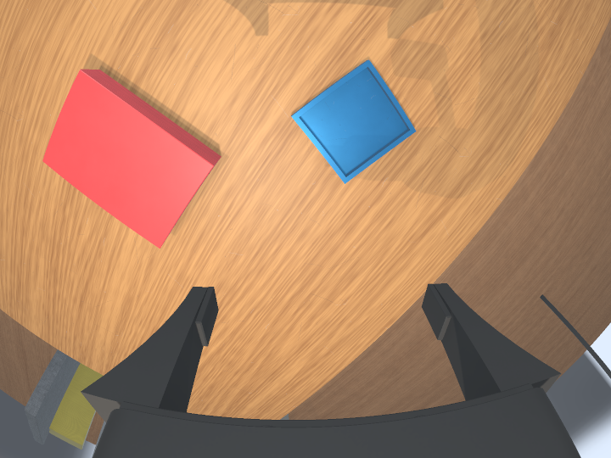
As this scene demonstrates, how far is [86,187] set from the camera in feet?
1.080

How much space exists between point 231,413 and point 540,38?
3.334 feet

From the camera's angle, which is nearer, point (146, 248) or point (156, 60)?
point (156, 60)

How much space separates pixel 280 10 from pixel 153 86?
0.188m

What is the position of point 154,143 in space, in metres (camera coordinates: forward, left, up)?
(0.317, 0.178, 0.100)

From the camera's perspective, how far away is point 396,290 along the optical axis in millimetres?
507

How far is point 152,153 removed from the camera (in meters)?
0.322

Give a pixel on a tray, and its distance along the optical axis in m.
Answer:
(355, 121), 0.374 m

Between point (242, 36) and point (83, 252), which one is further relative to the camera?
point (83, 252)

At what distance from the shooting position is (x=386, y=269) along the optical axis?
485 mm

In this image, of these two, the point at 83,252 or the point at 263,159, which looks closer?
the point at 263,159

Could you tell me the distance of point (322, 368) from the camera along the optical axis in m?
0.586

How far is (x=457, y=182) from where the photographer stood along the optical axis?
0.426 metres

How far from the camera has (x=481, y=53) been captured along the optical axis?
1.108 feet

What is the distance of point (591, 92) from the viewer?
1.166 metres

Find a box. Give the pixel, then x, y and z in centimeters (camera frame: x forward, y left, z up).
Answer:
(126, 155), at (31.9, 21.7, 8.9)

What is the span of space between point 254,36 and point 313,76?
0.091 meters

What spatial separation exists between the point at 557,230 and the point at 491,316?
786mm

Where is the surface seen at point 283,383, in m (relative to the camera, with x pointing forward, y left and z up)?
(0.601, 0.049, -0.336)
